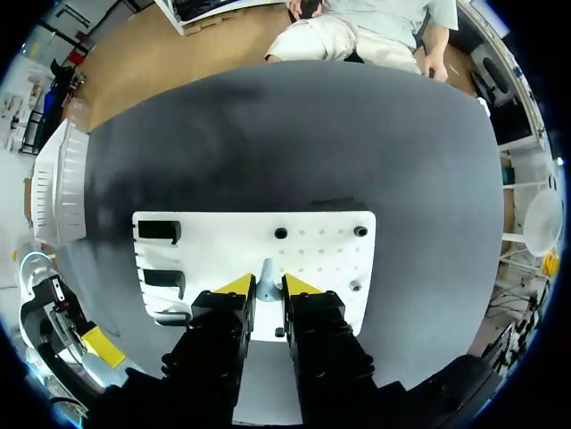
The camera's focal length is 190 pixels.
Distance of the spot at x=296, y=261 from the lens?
186 millimeters
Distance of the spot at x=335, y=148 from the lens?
187 millimeters
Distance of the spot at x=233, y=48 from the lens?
966 millimeters
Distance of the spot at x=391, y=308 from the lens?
182 millimeters
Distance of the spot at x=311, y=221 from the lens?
183 millimeters
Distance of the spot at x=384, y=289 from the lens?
183 millimeters
